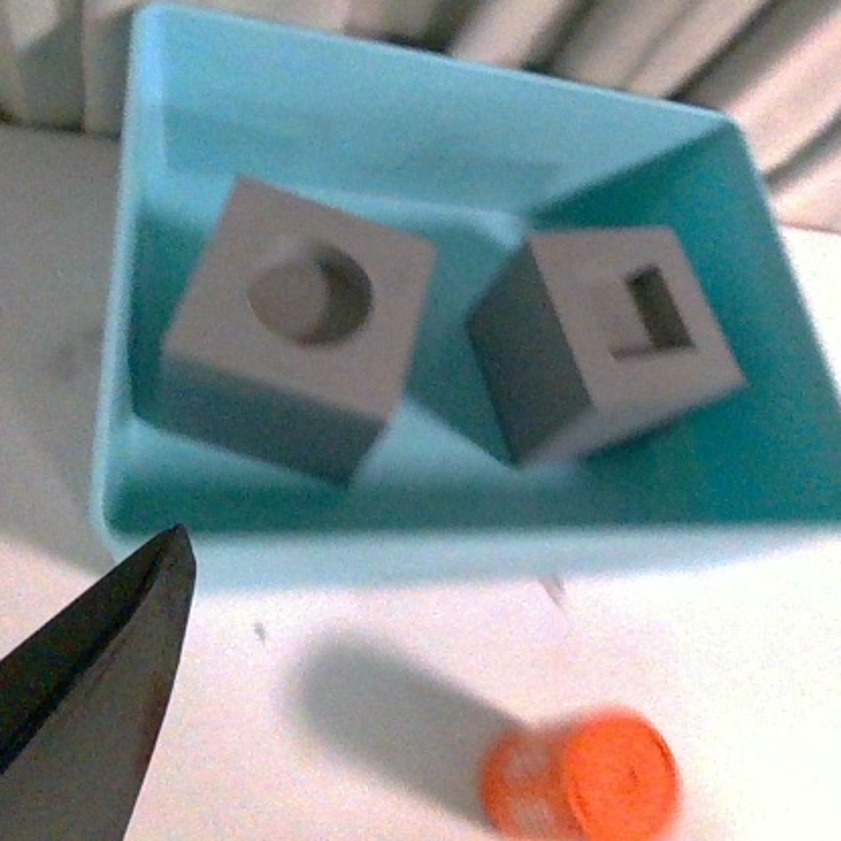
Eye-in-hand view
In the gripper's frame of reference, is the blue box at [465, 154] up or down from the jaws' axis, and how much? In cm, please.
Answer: Down by 5.1 centimeters
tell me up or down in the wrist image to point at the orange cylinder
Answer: Down
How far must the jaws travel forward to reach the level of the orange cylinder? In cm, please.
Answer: Approximately 9.0 centimeters
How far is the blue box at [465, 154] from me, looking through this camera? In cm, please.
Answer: Approximately 44.4 centimeters
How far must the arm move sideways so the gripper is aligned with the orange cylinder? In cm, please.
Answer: Right by 4.6 centimeters
